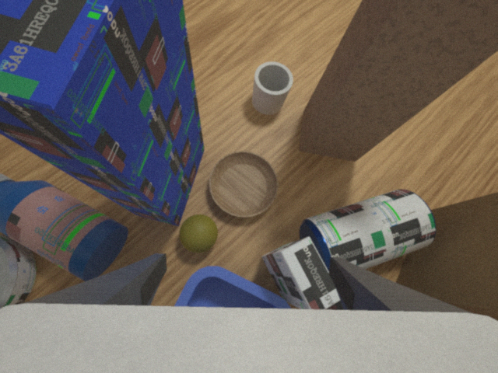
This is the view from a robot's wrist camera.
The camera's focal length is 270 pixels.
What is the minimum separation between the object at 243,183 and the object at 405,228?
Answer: about 1.5 inches
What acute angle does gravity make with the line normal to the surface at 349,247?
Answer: about 11 degrees
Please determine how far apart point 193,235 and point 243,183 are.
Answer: about 3.6 inches
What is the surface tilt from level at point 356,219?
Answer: about 29 degrees
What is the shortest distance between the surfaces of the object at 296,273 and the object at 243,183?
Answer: about 1.6 inches
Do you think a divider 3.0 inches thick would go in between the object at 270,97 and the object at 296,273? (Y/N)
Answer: Y
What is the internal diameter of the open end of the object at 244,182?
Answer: about 3.0 inches
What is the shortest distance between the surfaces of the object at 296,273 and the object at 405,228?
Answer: about 0.5 inches
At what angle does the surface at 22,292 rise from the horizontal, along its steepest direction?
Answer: about 90 degrees
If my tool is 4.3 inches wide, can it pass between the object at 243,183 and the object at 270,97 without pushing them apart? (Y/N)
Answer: N
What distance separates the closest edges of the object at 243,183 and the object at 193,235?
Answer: about 0.6 inches
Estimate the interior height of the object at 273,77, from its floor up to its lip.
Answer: about 1.7 inches
